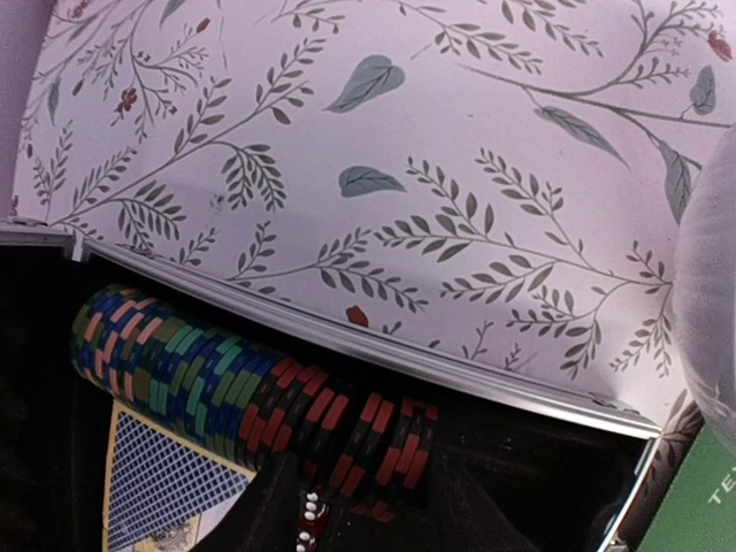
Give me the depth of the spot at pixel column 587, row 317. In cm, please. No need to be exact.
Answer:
around 12 cm
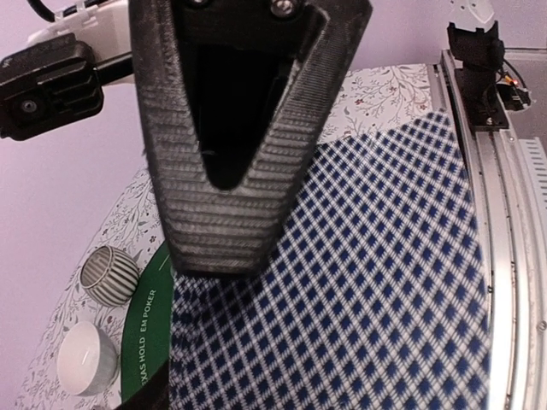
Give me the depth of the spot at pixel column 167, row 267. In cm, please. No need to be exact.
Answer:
around 45 cm
